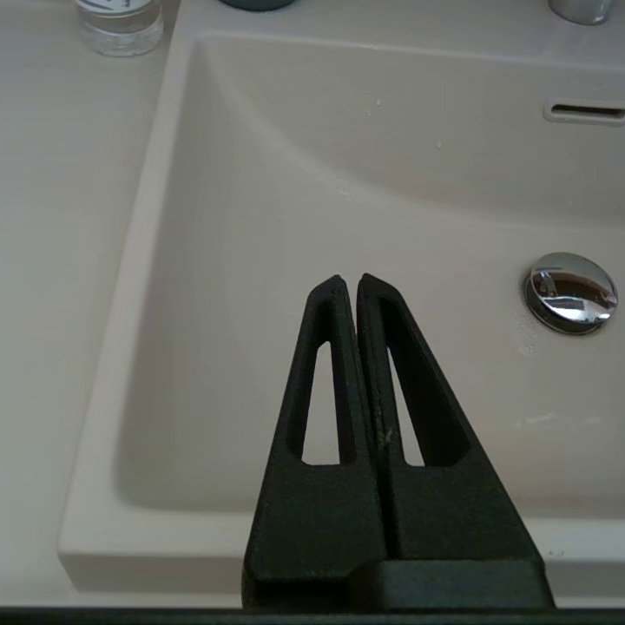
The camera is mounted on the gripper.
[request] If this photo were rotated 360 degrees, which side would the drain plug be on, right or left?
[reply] right
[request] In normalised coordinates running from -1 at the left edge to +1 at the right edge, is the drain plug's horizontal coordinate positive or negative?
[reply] positive
